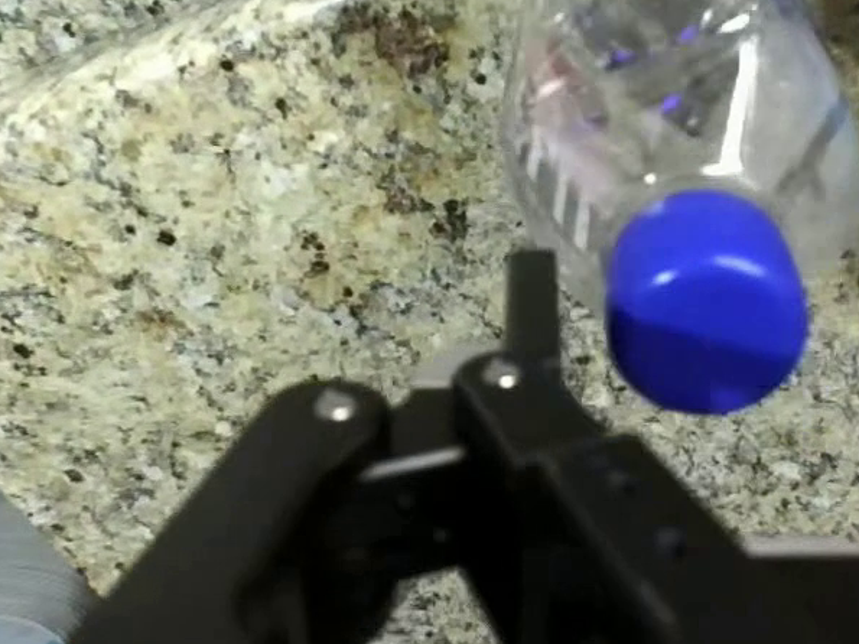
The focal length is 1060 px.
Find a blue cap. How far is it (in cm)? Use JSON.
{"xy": [705, 293], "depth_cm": 15.1}
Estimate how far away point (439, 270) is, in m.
0.368
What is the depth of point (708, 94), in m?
0.184
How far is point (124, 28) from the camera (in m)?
0.447
